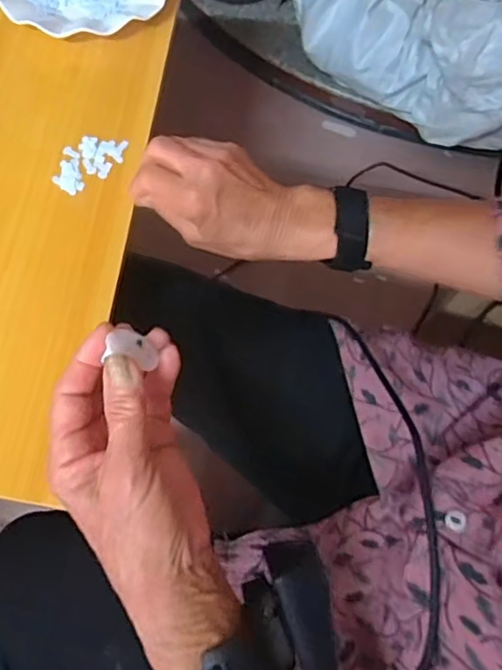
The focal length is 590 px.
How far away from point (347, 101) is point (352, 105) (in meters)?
0.01

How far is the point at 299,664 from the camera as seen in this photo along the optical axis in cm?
36.7

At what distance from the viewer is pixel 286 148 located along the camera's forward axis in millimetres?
1086

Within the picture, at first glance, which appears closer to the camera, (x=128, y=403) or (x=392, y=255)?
(x=128, y=403)

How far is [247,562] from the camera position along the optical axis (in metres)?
0.52

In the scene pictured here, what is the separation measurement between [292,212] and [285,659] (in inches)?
10.17

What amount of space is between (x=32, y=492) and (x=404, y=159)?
0.95 metres

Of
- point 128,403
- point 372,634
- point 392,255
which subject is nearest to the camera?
point 128,403

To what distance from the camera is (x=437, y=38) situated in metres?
0.91

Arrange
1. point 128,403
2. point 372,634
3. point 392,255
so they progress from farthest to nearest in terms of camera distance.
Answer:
point 372,634 → point 392,255 → point 128,403

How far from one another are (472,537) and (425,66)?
804mm

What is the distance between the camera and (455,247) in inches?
16.55

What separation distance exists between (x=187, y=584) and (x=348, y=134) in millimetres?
997

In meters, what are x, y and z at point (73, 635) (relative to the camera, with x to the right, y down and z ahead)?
(-0.148, 0.229, 0.520)

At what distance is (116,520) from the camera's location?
12.37 inches

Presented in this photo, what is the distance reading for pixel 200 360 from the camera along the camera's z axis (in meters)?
0.55

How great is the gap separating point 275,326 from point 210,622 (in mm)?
291

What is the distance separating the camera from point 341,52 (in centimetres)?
98.1

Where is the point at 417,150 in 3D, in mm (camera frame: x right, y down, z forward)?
(312, -362, 1128)

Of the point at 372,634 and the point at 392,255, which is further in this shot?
the point at 372,634

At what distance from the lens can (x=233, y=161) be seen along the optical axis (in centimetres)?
41.3

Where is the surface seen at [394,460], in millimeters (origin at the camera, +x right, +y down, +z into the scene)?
(103, 85, 501)

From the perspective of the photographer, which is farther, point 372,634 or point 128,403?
point 372,634
